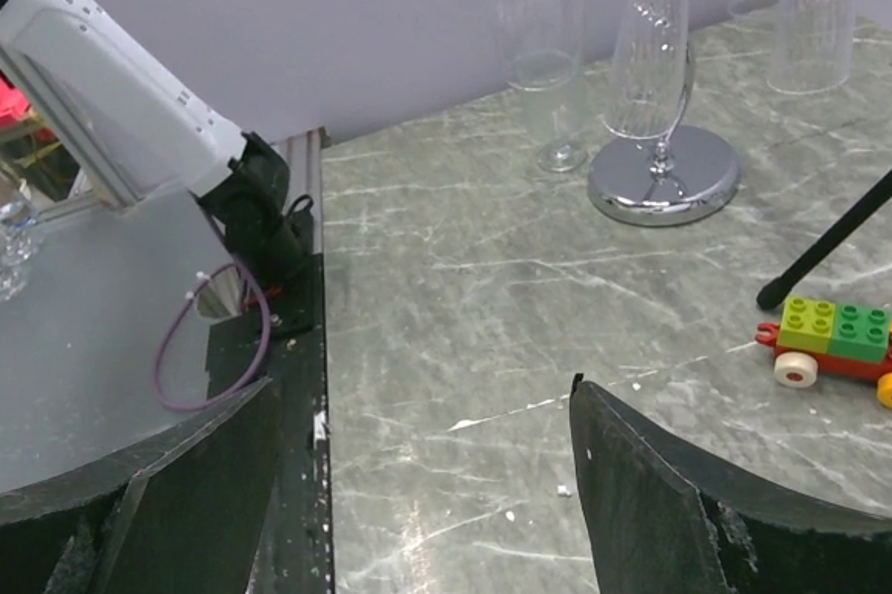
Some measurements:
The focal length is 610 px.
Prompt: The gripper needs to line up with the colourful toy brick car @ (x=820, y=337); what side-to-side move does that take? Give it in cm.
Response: I'd say 26.0 centimetres right.

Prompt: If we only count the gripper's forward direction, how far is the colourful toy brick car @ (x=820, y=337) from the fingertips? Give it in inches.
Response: 6.9 inches in the pointing direction.

